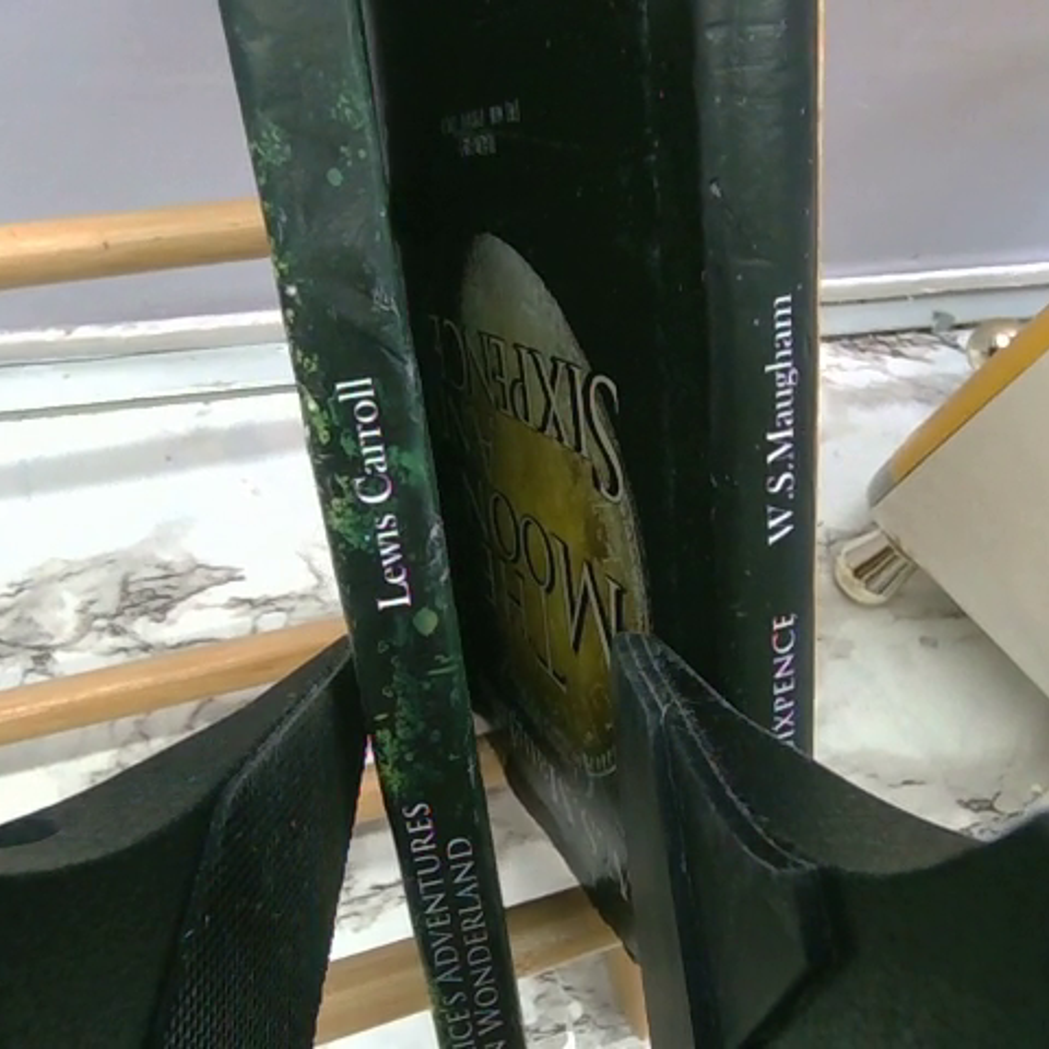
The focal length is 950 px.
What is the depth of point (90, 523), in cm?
32.4
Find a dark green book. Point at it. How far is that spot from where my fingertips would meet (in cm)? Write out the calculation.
Where the fingertips would meet: pixel (491, 654), depth ~ 14.9 cm
Dark green book: pixel (383, 556), depth ~ 11.3 cm
Ahead = object depth - fingertip depth = 11.3 - 14.9 = -3.6 cm
Right of the fingertips ~ -1.1 cm
Down from the fingertips ~ -1.6 cm
Straight-line distance = sqrt(ahead**2 + right**2 + down**2) = sqrt((-3.6)**2 + (-1.1)**2 + (-1.6)**2) = 4.1 cm
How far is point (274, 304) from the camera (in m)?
0.372
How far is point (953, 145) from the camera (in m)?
0.374
